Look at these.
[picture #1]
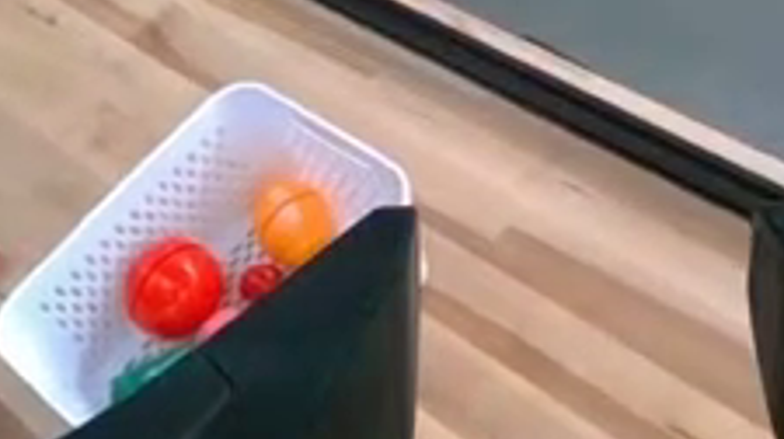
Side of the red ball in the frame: left.
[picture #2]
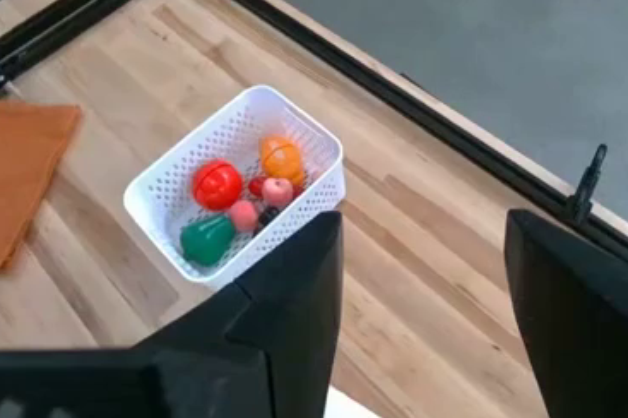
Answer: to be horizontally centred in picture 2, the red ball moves right.
